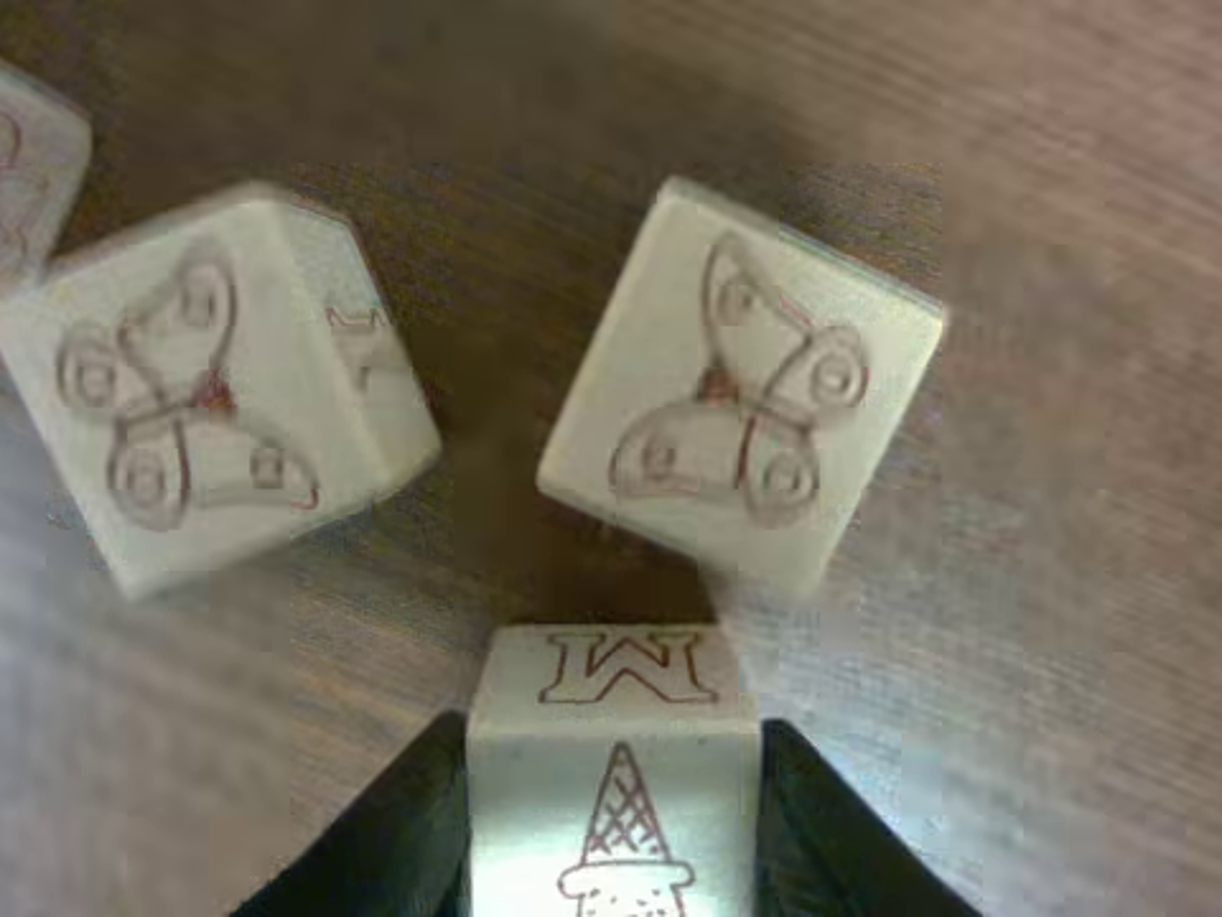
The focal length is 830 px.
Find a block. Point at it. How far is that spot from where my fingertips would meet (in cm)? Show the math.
Where the fingertips would meet: at (606, 759), depth ~ 9.5 cm
Block: at (204, 357), depth ~ 7.7 cm
Ahead = object depth - fingertip depth = 7.7 - 9.5 = -1.8 cm
Right of the fingertips ~ -3.8 cm
Down from the fingertips ~ -4.4 cm
Distance = sqrt(ahead**2 + right**2 + down**2) = sqrt((-1.8)**2 + (-3.8)**2 + (-4.4)**2) = 6.1 cm
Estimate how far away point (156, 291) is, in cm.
7.6
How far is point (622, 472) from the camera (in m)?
0.08
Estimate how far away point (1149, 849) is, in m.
0.12
